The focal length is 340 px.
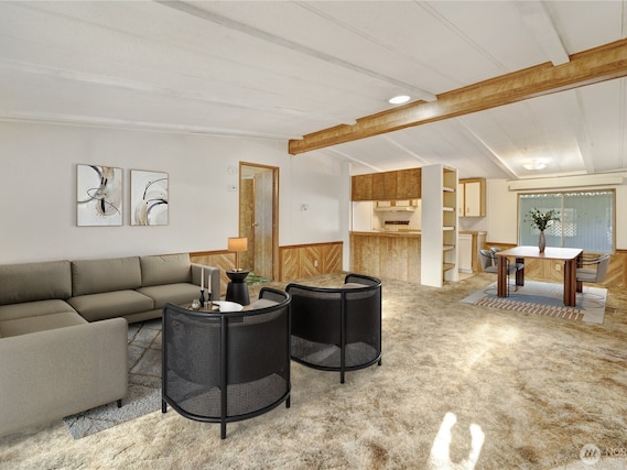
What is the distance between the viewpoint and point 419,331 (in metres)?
3.98

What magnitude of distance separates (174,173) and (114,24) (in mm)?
3323

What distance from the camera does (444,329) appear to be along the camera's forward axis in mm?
4043

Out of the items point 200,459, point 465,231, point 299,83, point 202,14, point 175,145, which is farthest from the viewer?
point 465,231

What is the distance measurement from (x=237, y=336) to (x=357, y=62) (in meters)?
2.50

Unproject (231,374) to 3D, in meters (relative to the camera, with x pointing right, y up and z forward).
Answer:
(-0.48, -0.84, 2.07)

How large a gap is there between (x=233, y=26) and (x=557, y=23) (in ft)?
7.88

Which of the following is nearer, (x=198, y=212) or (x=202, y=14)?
(x=202, y=14)

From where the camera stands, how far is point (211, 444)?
2.02 metres

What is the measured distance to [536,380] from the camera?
273 cm

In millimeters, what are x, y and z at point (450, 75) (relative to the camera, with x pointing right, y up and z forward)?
(1391, 1623, 3420)

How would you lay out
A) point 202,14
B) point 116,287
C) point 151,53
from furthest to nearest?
point 116,287, point 151,53, point 202,14

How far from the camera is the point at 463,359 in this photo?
3.17m

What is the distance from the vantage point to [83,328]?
2253 millimetres

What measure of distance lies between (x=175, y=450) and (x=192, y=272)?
313 cm

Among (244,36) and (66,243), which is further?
(66,243)

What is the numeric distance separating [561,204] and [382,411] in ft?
24.4

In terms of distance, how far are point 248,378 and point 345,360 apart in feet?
3.11

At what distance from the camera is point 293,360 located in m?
2.94

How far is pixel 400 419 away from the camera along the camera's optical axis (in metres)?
2.22

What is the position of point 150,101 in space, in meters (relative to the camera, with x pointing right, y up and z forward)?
(-1.75, 1.43, 3.77)

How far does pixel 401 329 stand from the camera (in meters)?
4.08
